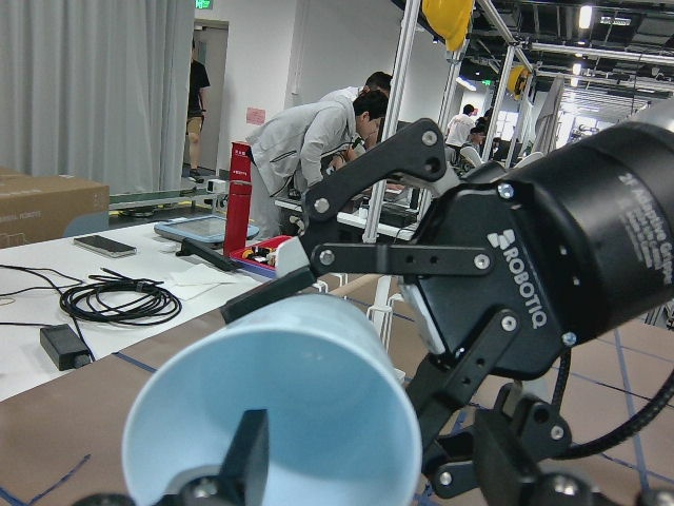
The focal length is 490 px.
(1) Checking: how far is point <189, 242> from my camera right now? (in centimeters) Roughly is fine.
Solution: about 136 cm
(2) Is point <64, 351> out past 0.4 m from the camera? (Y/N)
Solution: Y
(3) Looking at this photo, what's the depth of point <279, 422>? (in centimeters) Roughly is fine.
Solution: about 20 cm
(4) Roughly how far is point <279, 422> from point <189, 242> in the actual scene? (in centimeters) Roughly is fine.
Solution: about 123 cm
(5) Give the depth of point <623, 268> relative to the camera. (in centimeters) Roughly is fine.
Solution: about 17 cm
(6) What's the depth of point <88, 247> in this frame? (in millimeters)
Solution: about 1283 mm
